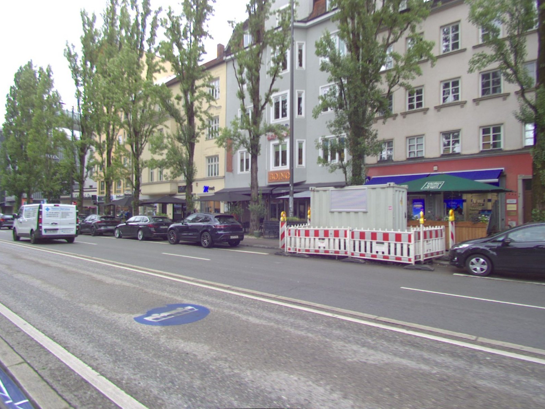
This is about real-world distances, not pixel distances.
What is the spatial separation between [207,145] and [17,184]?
118ft

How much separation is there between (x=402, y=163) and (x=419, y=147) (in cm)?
134

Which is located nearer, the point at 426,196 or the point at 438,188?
the point at 438,188

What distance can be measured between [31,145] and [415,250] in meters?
51.8

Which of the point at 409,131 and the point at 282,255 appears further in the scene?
the point at 409,131

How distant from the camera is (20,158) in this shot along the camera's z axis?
2110 inches

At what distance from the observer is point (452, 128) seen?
19.8 meters

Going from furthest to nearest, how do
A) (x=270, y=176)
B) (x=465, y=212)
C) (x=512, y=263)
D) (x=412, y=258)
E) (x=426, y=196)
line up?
(x=270, y=176) → (x=465, y=212) → (x=426, y=196) → (x=412, y=258) → (x=512, y=263)

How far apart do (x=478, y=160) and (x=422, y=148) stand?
3.17 metres

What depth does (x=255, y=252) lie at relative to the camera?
47.3 feet

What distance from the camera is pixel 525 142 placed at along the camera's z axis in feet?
58.4

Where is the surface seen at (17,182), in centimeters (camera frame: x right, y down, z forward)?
(-3868, -323, 5057)

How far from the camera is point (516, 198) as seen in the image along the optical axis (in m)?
17.9

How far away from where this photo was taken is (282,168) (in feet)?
87.7

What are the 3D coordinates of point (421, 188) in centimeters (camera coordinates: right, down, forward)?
(615, -62, 1423)

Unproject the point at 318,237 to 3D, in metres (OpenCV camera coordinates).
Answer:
(1.63, 1.13, 12.19)

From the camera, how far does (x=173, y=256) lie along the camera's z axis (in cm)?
1230

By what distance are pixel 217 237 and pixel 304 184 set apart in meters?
12.4

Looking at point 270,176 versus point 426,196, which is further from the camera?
point 270,176

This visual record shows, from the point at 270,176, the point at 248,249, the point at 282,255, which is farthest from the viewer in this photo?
the point at 270,176

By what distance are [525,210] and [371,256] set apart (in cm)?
1216

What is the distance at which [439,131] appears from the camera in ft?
66.5

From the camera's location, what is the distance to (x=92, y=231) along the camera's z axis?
77.7 ft
